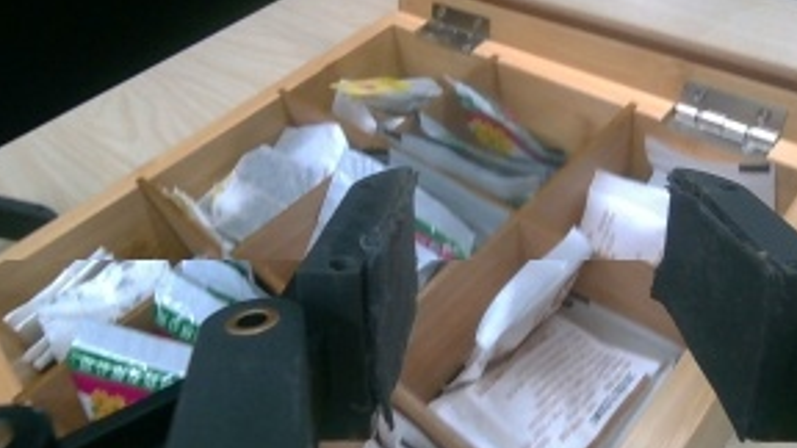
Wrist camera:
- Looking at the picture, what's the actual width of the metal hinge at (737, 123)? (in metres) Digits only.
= 0.017
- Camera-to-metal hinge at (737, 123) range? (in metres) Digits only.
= 0.215
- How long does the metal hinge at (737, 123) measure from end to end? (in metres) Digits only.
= 0.037
